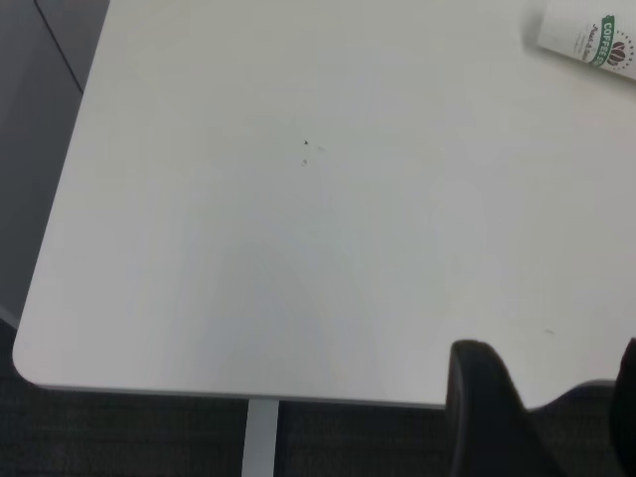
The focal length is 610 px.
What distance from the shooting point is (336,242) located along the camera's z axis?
52.7 centimetres

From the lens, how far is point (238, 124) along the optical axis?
0.58 m

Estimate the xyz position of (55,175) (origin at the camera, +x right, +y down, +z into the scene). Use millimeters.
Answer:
(-454, -119, 1036)

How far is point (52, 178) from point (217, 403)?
0.54 m

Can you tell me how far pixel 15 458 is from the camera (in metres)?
1.21

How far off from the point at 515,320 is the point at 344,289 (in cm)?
14.0

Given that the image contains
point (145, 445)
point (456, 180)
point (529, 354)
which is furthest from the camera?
point (145, 445)

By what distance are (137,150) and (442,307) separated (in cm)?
31.3

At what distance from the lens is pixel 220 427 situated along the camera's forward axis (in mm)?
1233

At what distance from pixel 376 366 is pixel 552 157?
10.23 inches

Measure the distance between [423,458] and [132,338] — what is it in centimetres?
86.7

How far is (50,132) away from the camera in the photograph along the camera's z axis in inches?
39.74

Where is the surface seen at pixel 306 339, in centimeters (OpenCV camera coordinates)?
(-1.5, 7.5, 48.9)

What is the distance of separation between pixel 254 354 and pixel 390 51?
0.34 m

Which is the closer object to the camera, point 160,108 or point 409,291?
point 409,291

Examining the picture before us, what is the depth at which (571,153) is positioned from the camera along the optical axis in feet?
1.86

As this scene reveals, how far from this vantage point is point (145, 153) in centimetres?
57.0

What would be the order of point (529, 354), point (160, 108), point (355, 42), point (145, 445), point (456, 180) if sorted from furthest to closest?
point (145, 445), point (355, 42), point (160, 108), point (456, 180), point (529, 354)

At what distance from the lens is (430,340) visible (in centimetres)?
48.8

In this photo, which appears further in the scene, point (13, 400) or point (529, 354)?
point (13, 400)

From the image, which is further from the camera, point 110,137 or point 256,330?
point 110,137

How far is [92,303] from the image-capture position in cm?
50.3

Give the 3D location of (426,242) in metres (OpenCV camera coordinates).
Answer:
(0.088, -0.002, 0.527)
